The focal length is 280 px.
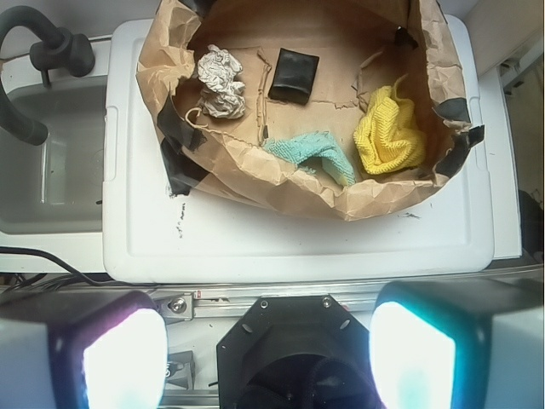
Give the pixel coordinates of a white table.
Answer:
(281, 243)

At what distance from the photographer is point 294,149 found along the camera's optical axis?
0.240 m

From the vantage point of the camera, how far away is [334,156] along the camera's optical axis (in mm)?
237

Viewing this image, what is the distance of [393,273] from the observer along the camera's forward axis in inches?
10.62

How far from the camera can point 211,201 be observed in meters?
0.276

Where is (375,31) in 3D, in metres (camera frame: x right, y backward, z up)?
(0.117, -0.269, 0.177)

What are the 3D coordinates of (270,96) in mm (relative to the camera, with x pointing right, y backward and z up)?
(11, -269, 108)

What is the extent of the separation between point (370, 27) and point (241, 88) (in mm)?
144

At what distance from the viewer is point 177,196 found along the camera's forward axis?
277 mm

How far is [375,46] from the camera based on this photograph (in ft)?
0.905

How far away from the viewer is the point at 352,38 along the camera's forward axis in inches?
10.78

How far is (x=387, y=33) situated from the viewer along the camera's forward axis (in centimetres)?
26.7
